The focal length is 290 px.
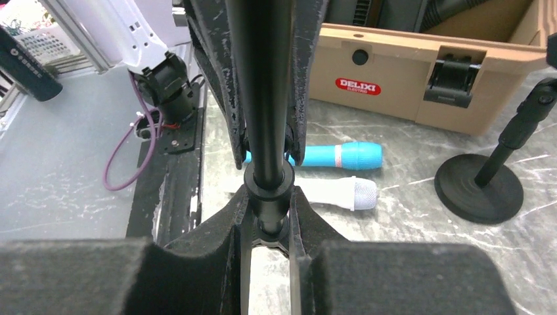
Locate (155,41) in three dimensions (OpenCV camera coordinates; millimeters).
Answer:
(-210, -189, 467)

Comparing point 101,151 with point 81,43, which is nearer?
point 101,151

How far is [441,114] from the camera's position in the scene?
17.68 inches

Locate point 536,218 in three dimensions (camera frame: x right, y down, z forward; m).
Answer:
(0.338, 0.083, 0.376)

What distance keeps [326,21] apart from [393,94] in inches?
8.17

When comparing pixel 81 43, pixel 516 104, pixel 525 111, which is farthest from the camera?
pixel 81 43

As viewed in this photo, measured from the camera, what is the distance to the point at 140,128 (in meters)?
0.595

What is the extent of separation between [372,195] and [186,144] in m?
0.358

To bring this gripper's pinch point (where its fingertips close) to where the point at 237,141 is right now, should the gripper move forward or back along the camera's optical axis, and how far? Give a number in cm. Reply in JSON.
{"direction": "back", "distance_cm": 2.3}

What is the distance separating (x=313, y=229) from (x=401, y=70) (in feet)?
1.287

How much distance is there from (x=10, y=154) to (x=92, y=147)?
0.210 meters

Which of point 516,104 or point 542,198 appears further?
point 516,104

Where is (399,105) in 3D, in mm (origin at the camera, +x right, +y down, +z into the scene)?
(193, -85, 476)

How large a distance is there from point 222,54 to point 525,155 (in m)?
0.508

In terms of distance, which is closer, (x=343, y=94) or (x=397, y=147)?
(x=397, y=147)

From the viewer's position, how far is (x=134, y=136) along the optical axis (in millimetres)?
595

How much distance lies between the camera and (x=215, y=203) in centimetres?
47.3

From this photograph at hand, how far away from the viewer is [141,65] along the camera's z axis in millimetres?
460

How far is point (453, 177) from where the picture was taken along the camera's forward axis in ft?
1.360

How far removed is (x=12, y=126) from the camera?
69.2cm

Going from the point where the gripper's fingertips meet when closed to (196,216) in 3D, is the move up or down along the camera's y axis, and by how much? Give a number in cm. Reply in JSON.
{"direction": "down", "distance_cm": 7.9}

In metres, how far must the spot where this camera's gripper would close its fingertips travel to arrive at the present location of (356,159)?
0.310

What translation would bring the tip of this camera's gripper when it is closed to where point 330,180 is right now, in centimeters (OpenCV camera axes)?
(7.6, 1.7, 27.9)

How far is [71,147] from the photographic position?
0.611m

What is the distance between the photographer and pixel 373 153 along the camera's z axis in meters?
0.432

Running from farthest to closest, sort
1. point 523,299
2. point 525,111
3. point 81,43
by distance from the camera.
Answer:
point 81,43 > point 523,299 > point 525,111

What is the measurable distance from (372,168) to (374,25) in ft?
0.864
